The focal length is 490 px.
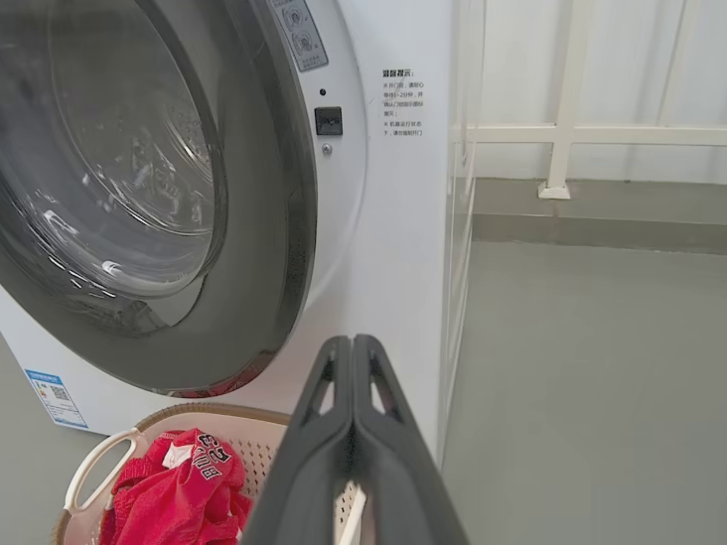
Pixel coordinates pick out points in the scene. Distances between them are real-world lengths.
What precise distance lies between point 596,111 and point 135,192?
115.9 cm

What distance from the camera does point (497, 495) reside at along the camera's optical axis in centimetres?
61.2

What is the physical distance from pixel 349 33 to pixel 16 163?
394mm

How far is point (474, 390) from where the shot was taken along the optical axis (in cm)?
78.6

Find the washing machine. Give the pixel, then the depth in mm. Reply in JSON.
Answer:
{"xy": [397, 240], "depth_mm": 419}

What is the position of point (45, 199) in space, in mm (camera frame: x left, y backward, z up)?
(352, -524, 82)

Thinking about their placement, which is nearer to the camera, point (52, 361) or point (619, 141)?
point (52, 361)

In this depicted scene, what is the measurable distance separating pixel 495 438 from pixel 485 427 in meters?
0.023

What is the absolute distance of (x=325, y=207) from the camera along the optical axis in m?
0.438

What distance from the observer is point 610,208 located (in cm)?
122.6

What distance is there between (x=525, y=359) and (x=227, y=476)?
1.864ft

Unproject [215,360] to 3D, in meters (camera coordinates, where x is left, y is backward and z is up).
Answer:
(0.147, -0.468, -0.087)

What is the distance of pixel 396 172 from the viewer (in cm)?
39.1

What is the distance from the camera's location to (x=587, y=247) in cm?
121.8

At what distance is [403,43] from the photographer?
348 mm

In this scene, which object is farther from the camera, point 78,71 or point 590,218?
point 590,218

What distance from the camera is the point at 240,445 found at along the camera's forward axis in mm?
578

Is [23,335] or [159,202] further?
[23,335]
